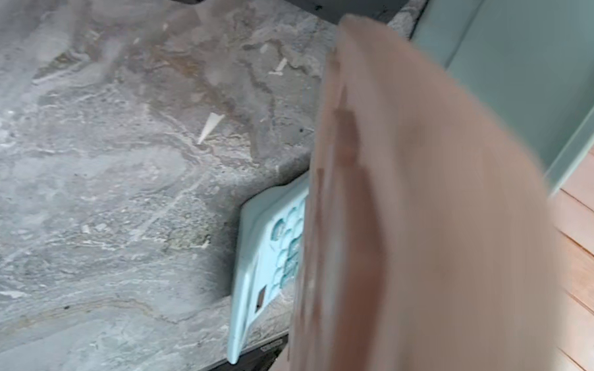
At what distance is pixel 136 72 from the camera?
18.3 centimetres

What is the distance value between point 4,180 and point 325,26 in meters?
0.164

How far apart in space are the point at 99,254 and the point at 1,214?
0.057 metres

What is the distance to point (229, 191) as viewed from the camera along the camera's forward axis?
279mm

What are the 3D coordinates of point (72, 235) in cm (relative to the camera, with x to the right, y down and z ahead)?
(-9.9, 2.1, 21.2)

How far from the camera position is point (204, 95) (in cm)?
21.5

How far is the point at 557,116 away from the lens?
0.811 feet

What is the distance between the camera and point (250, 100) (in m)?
0.240

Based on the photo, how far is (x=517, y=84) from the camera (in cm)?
26.3

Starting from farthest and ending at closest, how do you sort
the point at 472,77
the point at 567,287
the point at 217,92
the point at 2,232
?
the point at 567,287 > the point at 472,77 > the point at 217,92 > the point at 2,232

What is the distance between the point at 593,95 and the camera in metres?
0.234

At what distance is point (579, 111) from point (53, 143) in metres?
0.262

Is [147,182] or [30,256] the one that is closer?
[30,256]

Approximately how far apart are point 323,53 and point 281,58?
1.42 inches

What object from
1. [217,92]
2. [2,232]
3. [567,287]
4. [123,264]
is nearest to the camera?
[2,232]

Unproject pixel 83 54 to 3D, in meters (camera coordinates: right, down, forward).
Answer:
(-0.074, -0.043, 0.164)

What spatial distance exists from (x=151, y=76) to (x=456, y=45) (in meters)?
0.203

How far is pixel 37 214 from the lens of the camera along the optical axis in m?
0.192

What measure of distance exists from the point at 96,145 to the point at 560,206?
683 millimetres

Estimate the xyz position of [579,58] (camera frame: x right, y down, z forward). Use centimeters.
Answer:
(16.4, -6.9, 23.7)

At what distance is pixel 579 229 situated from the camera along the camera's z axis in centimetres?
64.3

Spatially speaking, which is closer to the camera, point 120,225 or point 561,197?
point 120,225
